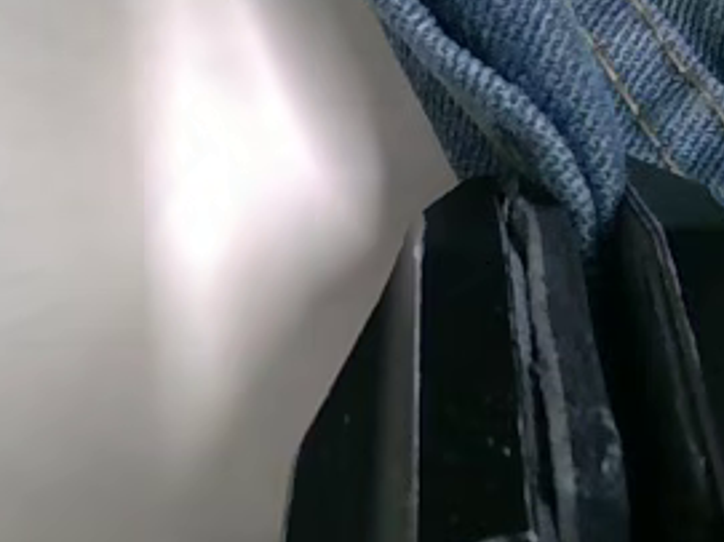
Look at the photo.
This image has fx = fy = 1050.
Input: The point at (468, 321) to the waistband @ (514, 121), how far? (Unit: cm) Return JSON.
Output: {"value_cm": 1.9}
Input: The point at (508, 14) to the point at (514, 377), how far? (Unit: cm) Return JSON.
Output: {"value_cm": 3.2}
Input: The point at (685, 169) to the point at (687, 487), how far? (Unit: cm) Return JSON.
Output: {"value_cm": 4.0}
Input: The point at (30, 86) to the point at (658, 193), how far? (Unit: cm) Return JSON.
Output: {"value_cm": 6.2}
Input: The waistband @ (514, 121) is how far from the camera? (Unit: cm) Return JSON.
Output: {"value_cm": 7.9}
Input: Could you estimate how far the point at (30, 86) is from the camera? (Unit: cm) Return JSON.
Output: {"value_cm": 10.4}
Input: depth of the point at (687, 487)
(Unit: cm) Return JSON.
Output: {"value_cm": 6.2}
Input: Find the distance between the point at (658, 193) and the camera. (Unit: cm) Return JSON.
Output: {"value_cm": 7.7}
